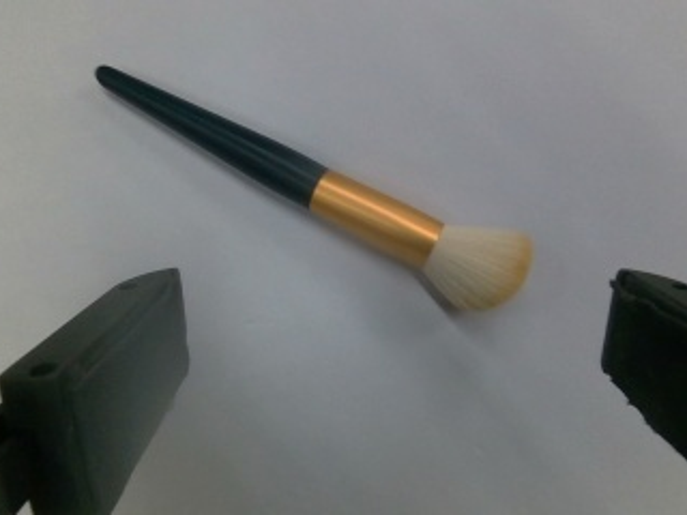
[request] The point at (x=39, y=196) vs the bristles at (x=479, y=267): is the first one nearer the camera? Return JSON.
[reply] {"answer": false}
[request] How far away does the point at (x=340, y=406) sit from the point where this was shot? [metres] Roughly is fine. Return JSON.
[reply] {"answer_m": 0.17}
[request] Is the point at (x=278, y=292) located more distant from the camera compared to the point at (x=505, y=265)? Return JSON.
[reply] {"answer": true}
[request] I want to know how far the loose brush at (x=329, y=194) is from the camera. [metres] Roughly is fine. Return JSON.
[reply] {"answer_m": 0.16}
[request] What depth would a depth sensor at the camera report for the gold ferrule at (x=378, y=217)? [metres] Roughly is fine. Return JSON.
[reply] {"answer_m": 0.16}
[request] what is distance of the point at (x=574, y=116) to the camera
[metres] Roughly is fine. Return JSON.
[reply] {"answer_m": 0.18}
